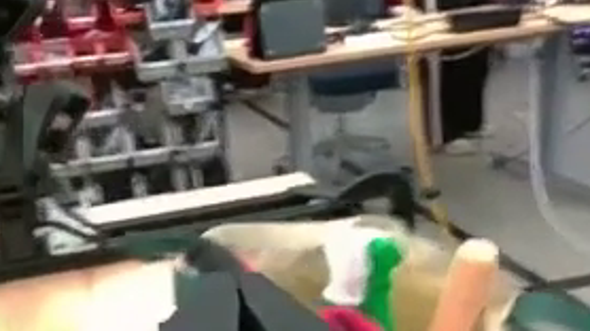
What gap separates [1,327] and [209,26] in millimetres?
1845

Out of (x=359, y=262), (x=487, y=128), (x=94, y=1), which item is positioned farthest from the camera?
(x=487, y=128)

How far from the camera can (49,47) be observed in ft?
7.301

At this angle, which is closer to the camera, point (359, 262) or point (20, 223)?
point (359, 262)

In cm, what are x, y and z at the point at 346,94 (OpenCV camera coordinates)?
(21.6, -31.8, 318.1)

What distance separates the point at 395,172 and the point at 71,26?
1724 millimetres

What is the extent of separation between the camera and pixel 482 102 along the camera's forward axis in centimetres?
380.9

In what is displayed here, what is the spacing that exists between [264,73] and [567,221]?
1421mm

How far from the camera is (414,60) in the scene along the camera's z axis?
2568mm

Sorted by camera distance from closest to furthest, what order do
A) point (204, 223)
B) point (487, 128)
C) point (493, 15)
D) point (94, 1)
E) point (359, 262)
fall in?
point (359, 262), point (204, 223), point (94, 1), point (493, 15), point (487, 128)

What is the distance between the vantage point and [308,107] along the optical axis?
9.103 feet

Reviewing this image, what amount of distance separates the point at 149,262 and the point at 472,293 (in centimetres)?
44.7

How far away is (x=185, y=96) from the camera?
233.2cm

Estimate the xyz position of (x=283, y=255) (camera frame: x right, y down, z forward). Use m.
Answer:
(-0.009, 0.058, 0.441)

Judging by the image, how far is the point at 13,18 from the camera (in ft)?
1.392

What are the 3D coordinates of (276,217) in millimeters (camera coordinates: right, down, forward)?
(-24, 60, 788)

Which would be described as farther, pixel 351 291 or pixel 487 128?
pixel 487 128

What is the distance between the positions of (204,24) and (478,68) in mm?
1833

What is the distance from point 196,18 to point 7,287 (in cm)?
173.5

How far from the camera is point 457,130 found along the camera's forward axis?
3.814 meters

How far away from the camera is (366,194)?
813 millimetres

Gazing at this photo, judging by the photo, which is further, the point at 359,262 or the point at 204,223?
the point at 204,223

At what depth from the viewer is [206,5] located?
2322mm
